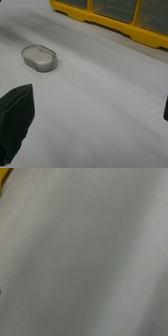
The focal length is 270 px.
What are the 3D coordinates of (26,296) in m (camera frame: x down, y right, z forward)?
(0.033, -0.042, 0.205)

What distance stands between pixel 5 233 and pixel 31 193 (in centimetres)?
4.0

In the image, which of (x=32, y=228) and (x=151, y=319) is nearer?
(x=151, y=319)

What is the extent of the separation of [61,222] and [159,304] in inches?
3.83

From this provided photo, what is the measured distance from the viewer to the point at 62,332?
7.51 inches

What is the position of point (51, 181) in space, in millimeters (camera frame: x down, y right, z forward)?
(-61, -27, 230)

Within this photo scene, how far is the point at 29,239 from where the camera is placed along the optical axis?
21.9 centimetres

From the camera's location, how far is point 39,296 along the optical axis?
203 mm

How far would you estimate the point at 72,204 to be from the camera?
0.716ft

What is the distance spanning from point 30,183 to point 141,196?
9.6 centimetres

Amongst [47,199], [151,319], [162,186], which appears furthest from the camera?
[47,199]

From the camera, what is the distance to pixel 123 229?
201mm

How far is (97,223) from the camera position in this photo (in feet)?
0.682

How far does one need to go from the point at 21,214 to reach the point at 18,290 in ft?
0.206

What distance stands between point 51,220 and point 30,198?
30mm

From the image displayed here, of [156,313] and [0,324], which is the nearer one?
[156,313]

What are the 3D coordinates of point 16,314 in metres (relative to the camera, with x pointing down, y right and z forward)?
(0.045, -0.048, 0.203)

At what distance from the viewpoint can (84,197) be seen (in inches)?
8.57

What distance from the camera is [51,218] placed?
220 millimetres

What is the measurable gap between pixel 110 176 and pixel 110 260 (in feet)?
0.234

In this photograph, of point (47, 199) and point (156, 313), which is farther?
point (47, 199)

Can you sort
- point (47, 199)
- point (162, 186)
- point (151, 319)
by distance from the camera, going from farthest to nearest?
point (47, 199), point (162, 186), point (151, 319)

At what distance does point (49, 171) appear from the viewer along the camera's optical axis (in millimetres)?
234
